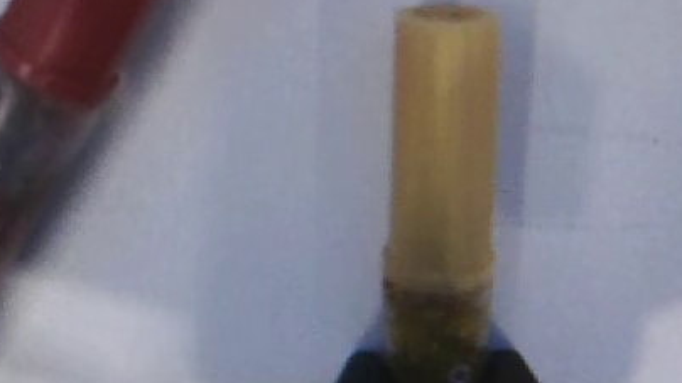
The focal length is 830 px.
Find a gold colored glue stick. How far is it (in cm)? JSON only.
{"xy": [439, 252], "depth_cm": 9.9}
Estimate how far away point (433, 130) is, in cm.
9.5
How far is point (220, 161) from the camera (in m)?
0.106
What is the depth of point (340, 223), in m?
0.109
